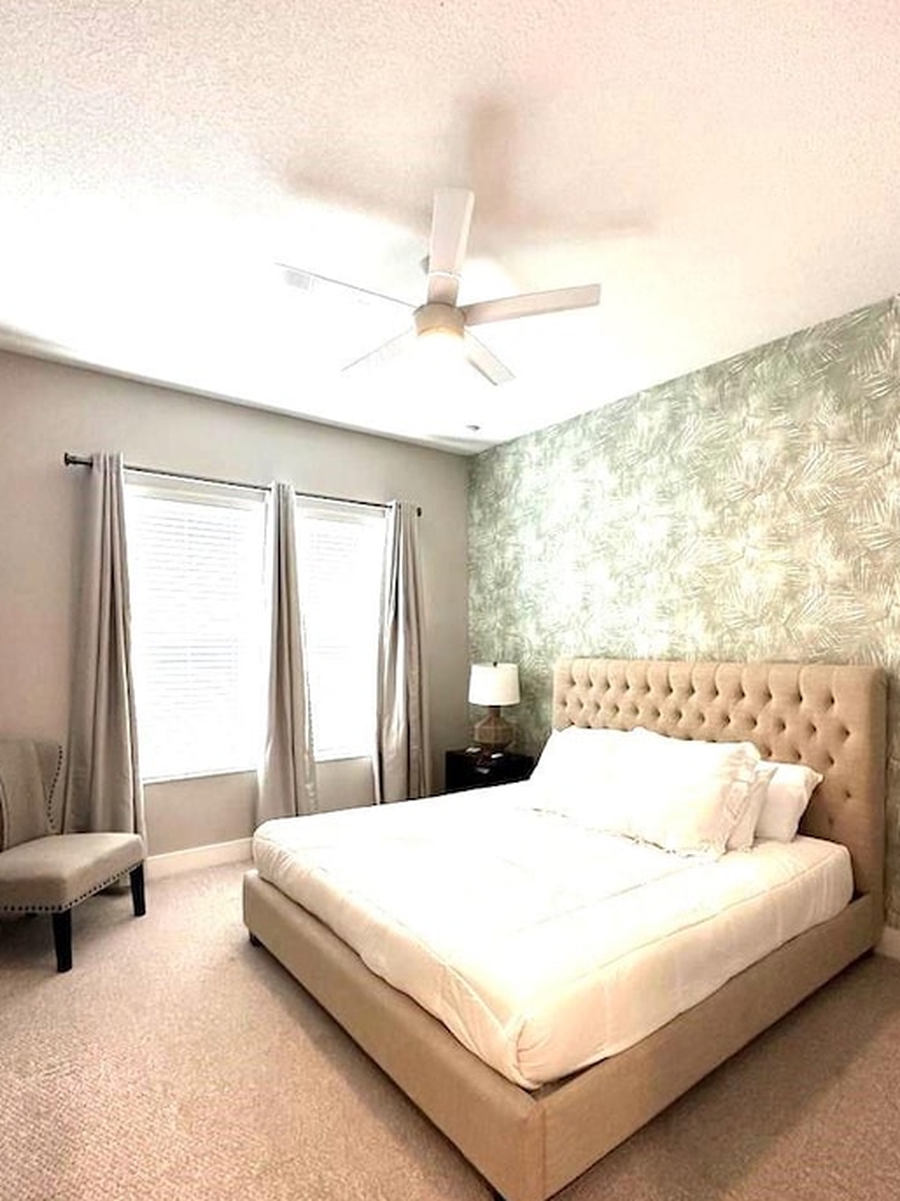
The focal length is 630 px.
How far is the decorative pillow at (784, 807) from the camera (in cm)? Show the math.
Endpoints: (796, 764), (781, 842)
Physical size ≈ 34.5 cm
Size in the image = √((796 - 781)² + (842 - 764)²) = 79 px
Distance from the camera = focal length × physical size / size in the image = 630 × 34.5 / 79 = 275.1 cm
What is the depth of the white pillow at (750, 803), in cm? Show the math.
Endpoints: (771, 762), (736, 852)
Physical size ≈ 39.4 cm
Size in the image = √((771 - 736)² + (852 - 762)²) = 97 px
Distance from the camera = focal length × physical size / size in the image = 630 × 39.4 / 97 = 255.9 cm
